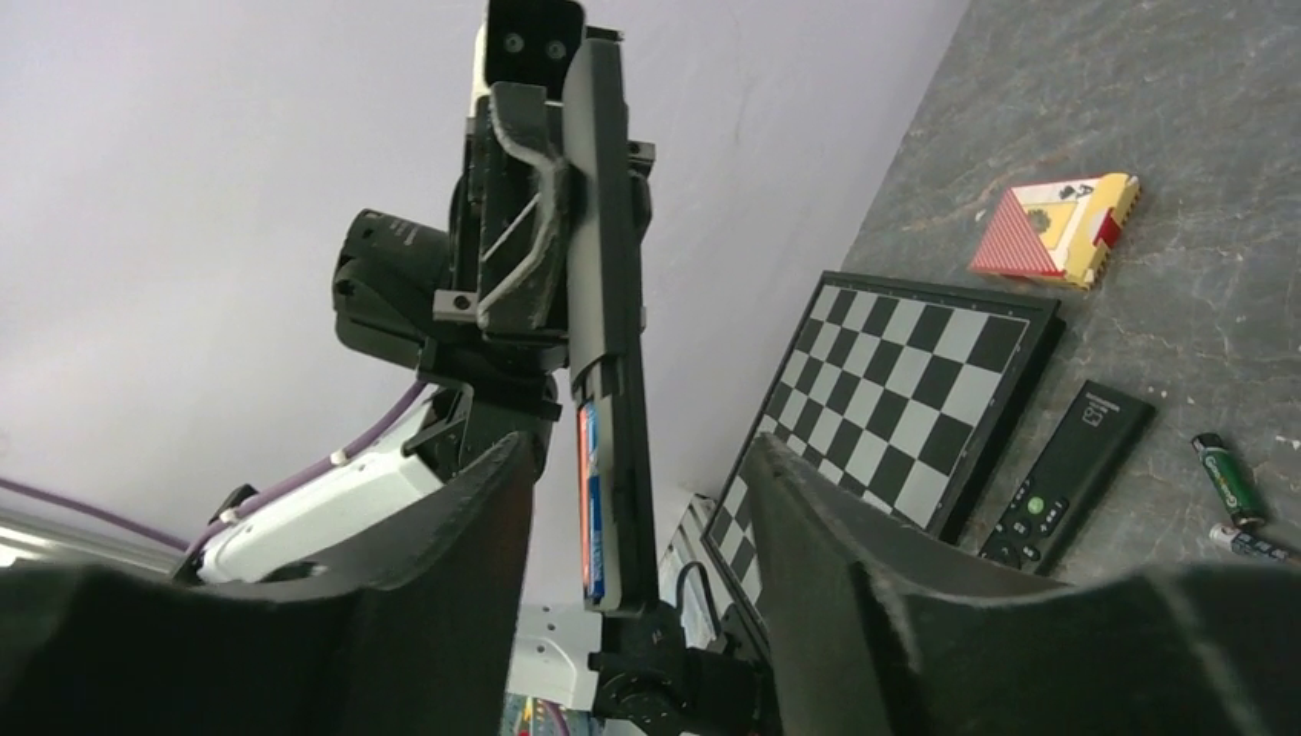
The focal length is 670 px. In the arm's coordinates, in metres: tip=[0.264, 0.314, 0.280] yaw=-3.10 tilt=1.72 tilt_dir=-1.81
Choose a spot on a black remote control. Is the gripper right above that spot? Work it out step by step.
Black remote control: at (1103, 422)
Spot straight below the gripper: (640, 444)
Offset right in the image ≈ 0.013 m
Offset up in the image ≈ 0.149 m
Image right, in the arm's axes = (cos(yaw), sin(yaw)) = (cos(-3.10), sin(-3.10)) = (-0.999, -0.042)
Image up, in the arm's axes = (-sin(yaw), cos(yaw)) = (0.042, -0.999)
Move = offset right × image right + offset up × image up = 0.013 × (-0.999, -0.042) + 0.149 × (0.042, -0.999) = (-0.007, -0.149) m
New position = tip + move = (0.264, 0.314) + (-0.007, -0.149) = (0.257, 0.165) m
Distance to move = √((-0.007)² + (-0.149)²) = 0.149 m
Lined up (within 0.02 m)? 0.149 ≥ 0.02, so no
